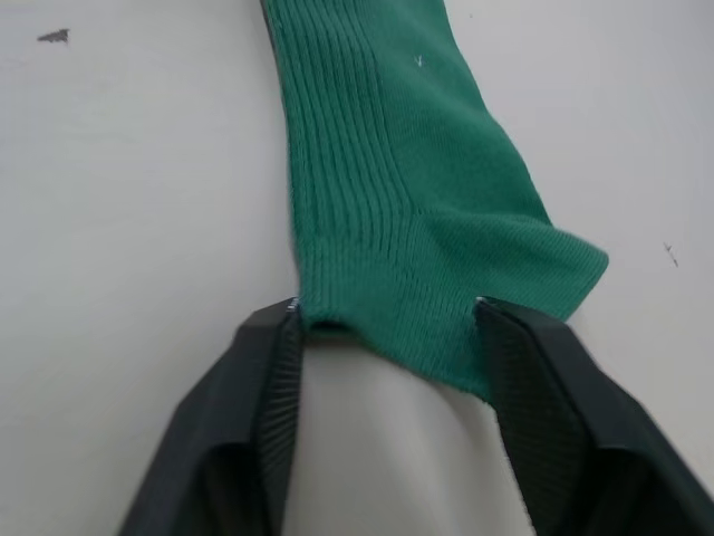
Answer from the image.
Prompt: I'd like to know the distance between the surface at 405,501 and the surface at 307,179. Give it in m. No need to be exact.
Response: ~0.08 m

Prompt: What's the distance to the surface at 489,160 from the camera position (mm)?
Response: I'd say 129 mm.

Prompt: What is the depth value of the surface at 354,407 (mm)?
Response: Roughly 101 mm from the viewpoint.

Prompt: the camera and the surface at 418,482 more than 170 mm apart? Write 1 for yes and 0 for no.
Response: 0

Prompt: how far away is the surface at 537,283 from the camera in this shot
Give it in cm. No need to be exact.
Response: It's 12 cm away.

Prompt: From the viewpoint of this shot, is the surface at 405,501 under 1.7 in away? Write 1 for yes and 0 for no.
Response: 0

